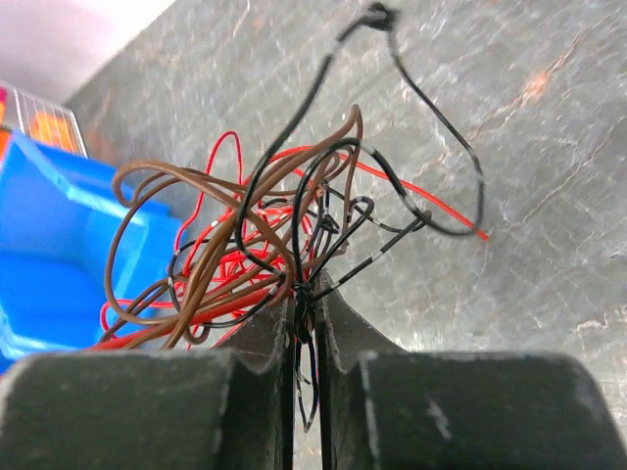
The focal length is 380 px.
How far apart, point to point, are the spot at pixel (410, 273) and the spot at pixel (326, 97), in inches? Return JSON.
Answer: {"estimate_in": 6.5}
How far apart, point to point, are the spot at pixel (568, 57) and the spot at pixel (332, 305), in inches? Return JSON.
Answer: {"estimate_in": 8.7}
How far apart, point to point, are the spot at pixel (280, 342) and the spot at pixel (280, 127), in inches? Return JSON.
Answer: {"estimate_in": 11.4}
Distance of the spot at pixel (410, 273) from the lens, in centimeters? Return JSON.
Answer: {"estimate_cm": 25.2}
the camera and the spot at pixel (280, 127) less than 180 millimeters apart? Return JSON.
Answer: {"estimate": false}
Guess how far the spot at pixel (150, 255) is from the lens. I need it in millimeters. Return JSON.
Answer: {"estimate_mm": 349}
